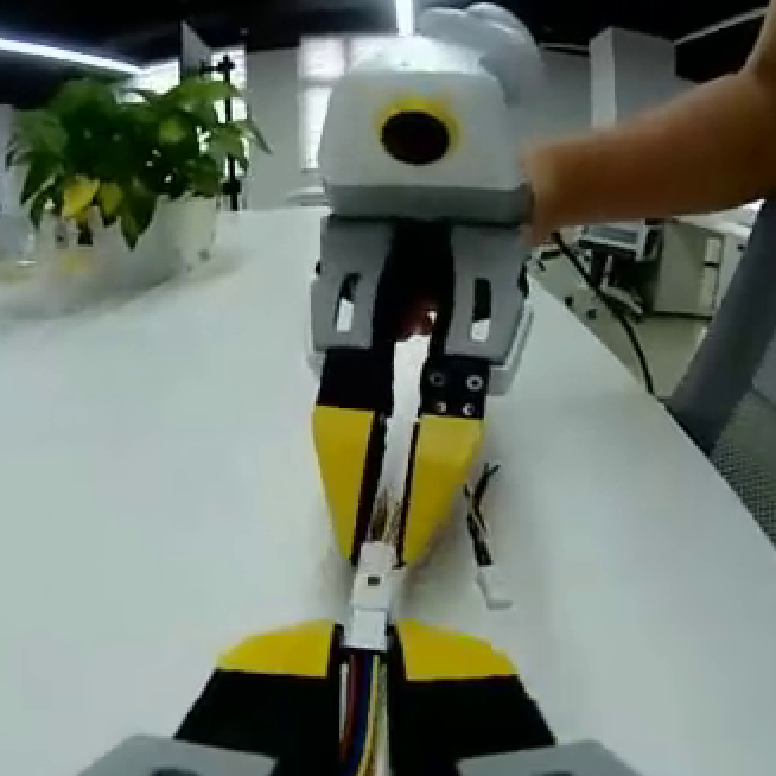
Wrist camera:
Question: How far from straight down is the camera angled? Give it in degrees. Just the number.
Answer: 64

